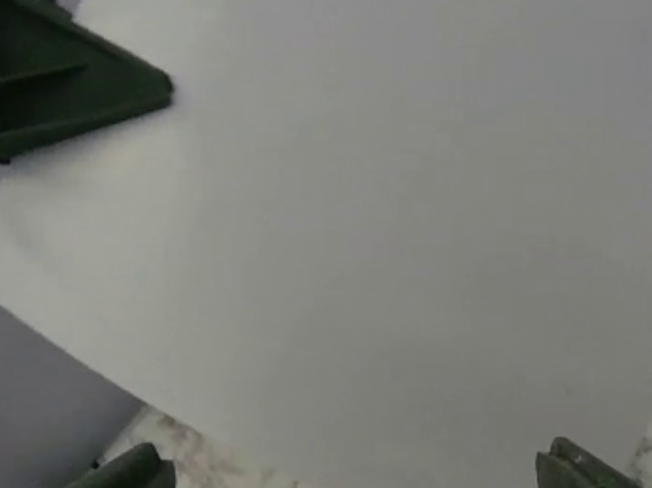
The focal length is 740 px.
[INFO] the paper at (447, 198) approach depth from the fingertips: 0.192 m
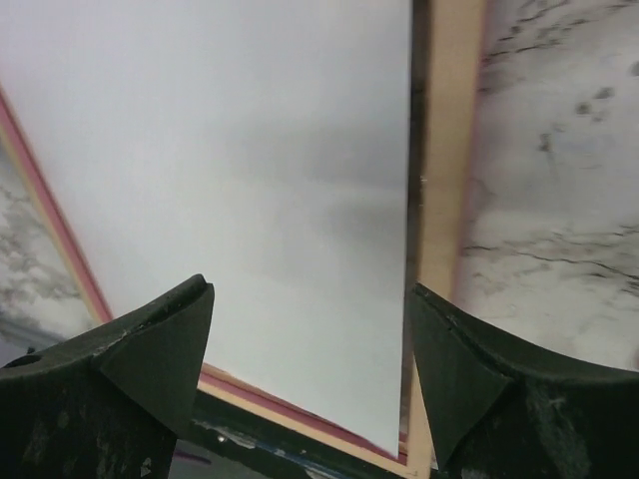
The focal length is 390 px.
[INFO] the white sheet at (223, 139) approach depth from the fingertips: 0.106 m
